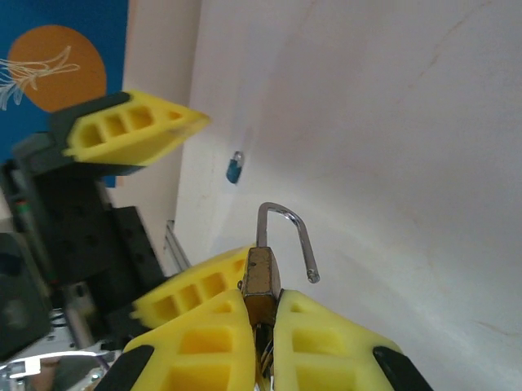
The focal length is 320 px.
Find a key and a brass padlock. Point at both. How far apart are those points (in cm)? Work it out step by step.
Key: pixel (235, 168), depth: about 42.5 cm
Brass padlock: pixel (261, 281), depth: about 8.9 cm
Offset across the image: about 6.8 cm
Depth offset = 42.5 - 8.9 = 33.6 cm
Total distance = sqrt(offset across the image^2 + depth offset^2) = sqrt(6.8^2 + 33.6^2) = 34.3 cm
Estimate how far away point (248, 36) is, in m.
0.42
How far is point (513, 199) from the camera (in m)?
0.15
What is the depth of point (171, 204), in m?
0.77
